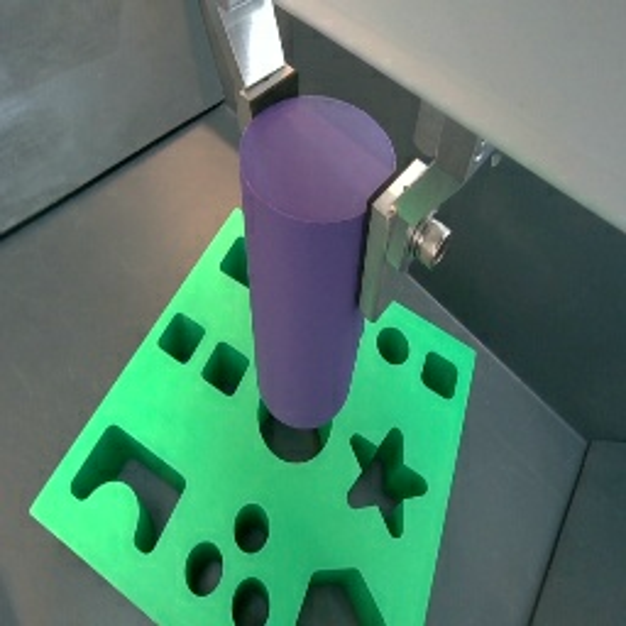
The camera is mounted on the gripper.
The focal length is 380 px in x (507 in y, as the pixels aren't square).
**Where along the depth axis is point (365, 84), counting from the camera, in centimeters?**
36.9 cm from the camera.

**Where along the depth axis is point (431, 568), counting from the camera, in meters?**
0.235 m, roughly.

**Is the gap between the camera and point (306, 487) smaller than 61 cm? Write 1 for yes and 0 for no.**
1

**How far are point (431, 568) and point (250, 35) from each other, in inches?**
Approximately 9.4 in.

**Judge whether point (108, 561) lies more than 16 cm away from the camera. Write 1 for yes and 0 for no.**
1

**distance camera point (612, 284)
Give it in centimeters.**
29.3 cm or so.

